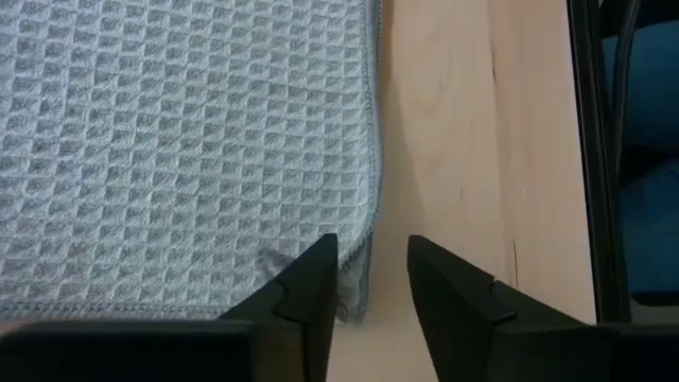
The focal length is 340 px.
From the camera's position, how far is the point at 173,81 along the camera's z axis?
131 millimetres

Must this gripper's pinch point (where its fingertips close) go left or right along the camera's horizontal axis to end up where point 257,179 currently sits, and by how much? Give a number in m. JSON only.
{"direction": "left", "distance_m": 0.044}

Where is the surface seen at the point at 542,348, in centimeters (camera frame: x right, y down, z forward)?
(2.7, 2.1, 4.6)

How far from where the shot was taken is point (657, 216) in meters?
0.486

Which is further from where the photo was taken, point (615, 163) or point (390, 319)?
point (615, 163)

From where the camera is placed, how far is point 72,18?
0.405 feet

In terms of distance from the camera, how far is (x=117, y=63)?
12.6cm

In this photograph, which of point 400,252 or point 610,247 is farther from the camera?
point 610,247

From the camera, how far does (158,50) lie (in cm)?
13.1

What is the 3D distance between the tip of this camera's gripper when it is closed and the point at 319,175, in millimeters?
47

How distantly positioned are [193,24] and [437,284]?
13.2 centimetres

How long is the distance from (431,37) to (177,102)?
0.118 meters

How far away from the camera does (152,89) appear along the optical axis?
12.9 cm

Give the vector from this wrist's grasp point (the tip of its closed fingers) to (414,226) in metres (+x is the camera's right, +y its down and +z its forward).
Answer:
(0.022, -0.005, 0.043)

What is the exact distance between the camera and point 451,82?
0.539 feet

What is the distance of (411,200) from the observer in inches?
6.02

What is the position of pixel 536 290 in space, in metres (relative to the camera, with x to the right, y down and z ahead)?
(0.095, 0.046, 0.166)

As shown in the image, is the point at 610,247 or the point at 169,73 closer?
the point at 169,73

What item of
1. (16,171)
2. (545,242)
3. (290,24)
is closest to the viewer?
(16,171)

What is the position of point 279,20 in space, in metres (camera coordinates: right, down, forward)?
(-0.026, -0.074, 0.145)

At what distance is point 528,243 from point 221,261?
14.2 cm

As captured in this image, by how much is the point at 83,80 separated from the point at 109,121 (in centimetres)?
1.7

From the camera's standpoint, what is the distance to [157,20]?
0.433 feet

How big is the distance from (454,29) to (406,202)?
9.0 centimetres

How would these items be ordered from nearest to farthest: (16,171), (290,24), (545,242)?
(16,171)
(290,24)
(545,242)

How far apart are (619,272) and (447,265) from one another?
149mm

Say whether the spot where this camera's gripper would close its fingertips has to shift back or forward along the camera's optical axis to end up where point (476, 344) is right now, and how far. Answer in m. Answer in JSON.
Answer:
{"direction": "back", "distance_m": 0.047}
